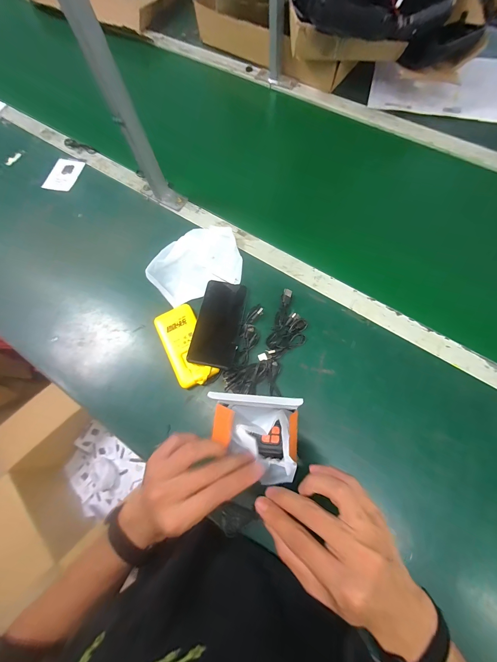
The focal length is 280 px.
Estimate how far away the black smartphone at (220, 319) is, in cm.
47.8
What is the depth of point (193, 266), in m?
0.490
